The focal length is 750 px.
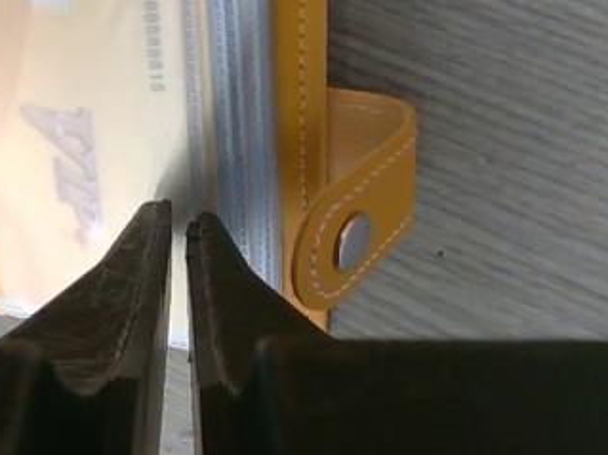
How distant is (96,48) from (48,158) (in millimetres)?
28

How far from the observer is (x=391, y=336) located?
0.167 m

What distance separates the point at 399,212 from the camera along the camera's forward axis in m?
0.137

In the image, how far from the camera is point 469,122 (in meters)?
0.140

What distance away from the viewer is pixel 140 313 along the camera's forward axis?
94mm

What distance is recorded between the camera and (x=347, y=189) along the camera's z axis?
0.388 feet

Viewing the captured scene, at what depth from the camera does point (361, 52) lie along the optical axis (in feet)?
0.452

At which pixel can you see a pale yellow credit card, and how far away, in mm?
(63,118), 143 mm

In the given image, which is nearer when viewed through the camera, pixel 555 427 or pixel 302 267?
pixel 555 427

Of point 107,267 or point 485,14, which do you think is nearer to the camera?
point 107,267

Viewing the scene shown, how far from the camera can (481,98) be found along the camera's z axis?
138mm

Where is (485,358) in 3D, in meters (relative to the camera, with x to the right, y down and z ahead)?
(0.008, 0.006, 0.037)

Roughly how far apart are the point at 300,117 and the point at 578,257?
0.058 metres

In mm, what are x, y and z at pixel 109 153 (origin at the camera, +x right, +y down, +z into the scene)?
(-39, -15, 145)

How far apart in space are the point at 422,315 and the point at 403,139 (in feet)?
0.145

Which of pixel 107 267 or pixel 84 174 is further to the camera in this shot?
pixel 84 174

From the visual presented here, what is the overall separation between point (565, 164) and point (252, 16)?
0.062 metres

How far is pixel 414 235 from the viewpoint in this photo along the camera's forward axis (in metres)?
0.154
